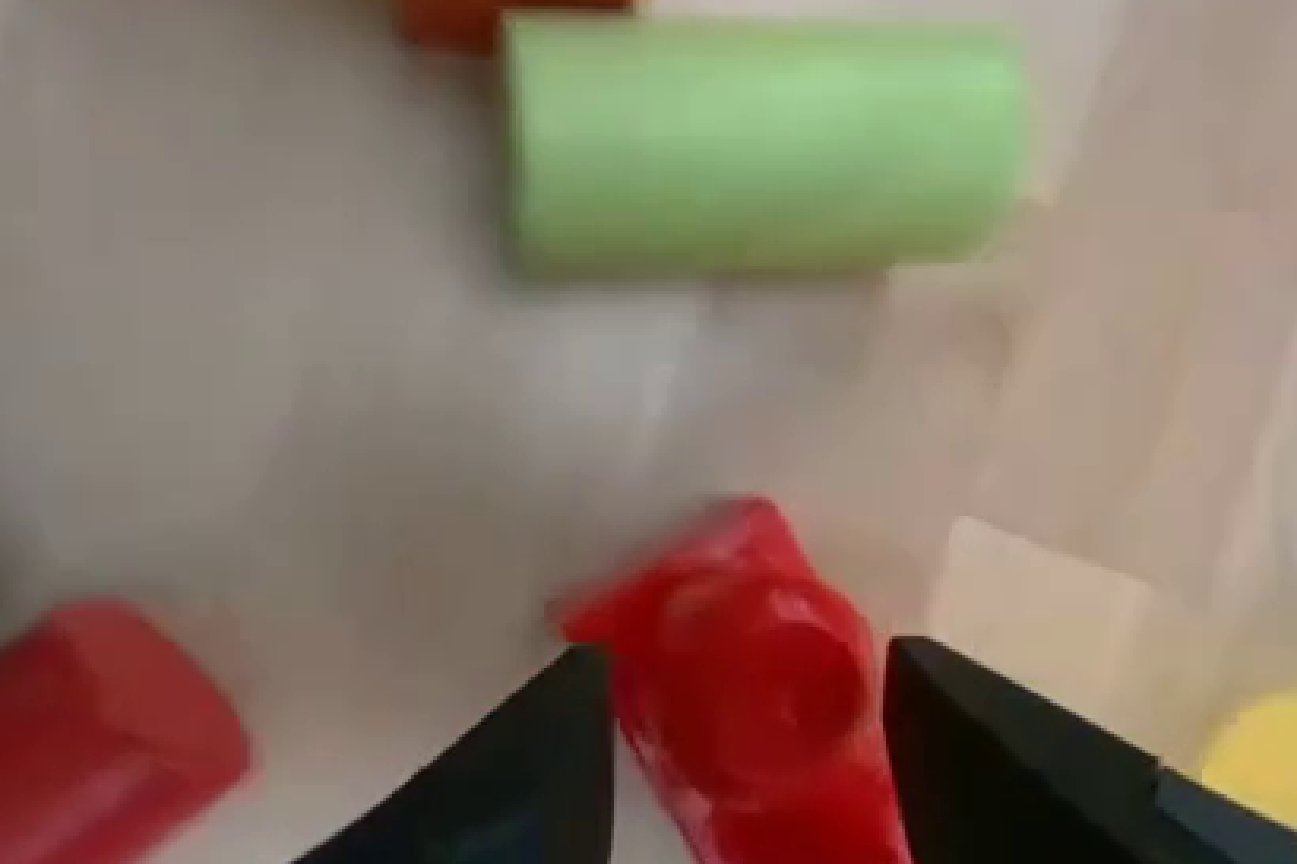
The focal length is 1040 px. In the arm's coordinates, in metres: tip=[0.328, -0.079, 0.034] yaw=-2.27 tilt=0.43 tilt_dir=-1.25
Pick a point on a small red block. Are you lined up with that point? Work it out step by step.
Small red block: at (757, 735)
Spot straight below the gripper: (715, 688)
Gap right in the image ~ 0.005 m
Gap up in the image ~ -0.005 m
Image right, in the arm's axes = (cos(yaw), sin(yaw)) = (cos(-2.27), sin(-2.27)) = (-0.644, -0.765)
Image up, in the arm's axes = (-sin(yaw), cos(yaw)) = (0.765, -0.644)
Move = gap right * image right + gap up * image up = 0.005 * (-0.644, -0.765) + (-0.005) * (0.765, -0.644) = (-0.007, -0.001) m
Target = tip + move = (0.328, -0.079) + (-0.007, -0.001) = (0.321, -0.080) m
Distance to move = sqrt((-0.007)**2 + (-0.001)**2) = 0.007 m
Lined up (within 0.02 m)? 0.007 < 0.02, so yes
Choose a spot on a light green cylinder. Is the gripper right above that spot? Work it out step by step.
Light green cylinder: at (770, 144)
Spot straight below the gripper: (715, 688)
Gap right in the image ~ 0.005 m
Gap up in the image ~ 0.062 m
Image right, in the arm's axes = (cos(yaw), sin(yaw)) = (cos(-2.27), sin(-2.27)) = (-0.644, -0.765)
Image up, in the arm's axes = (-sin(yaw), cos(yaw)) = (0.765, -0.644)
Move = gap right * image right + gap up * image up = 0.005 * (-0.644, -0.765) + 0.062 * (0.765, -0.644) = (0.044, -0.044) m
Target = tip + move = (0.328, -0.079) + (0.044, -0.044) = (0.372, -0.123) m
Distance to move = sqrt(0.044**2 + (-0.044)**2) = 0.062 m
Lined up (within 0.02 m)? 0.062 >= 0.02, so no
